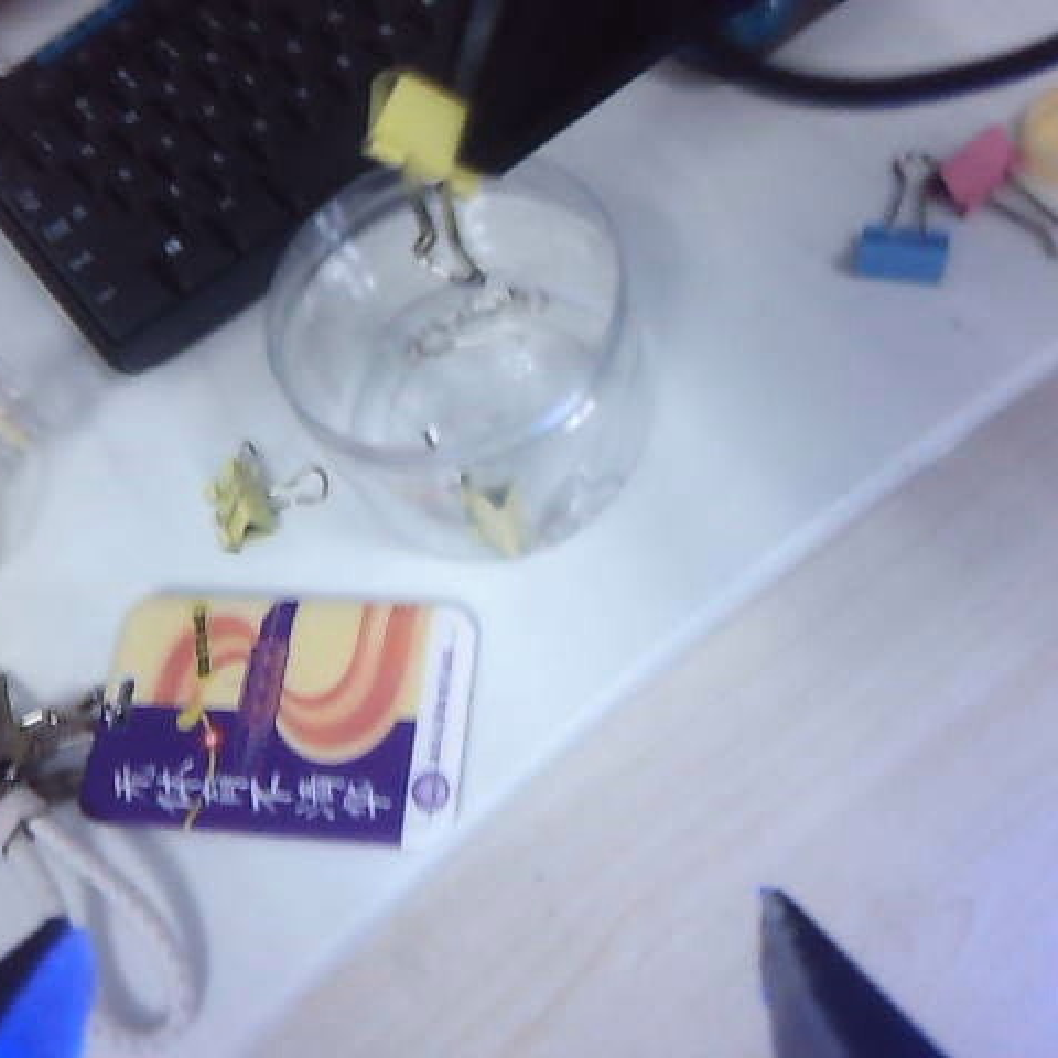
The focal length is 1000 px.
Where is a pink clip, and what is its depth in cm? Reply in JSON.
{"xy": [984, 164], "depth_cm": 31.0}
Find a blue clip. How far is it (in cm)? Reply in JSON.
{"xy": [889, 252], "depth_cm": 30.5}
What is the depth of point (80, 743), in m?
0.296
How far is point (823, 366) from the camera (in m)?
0.304
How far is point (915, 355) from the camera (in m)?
0.299
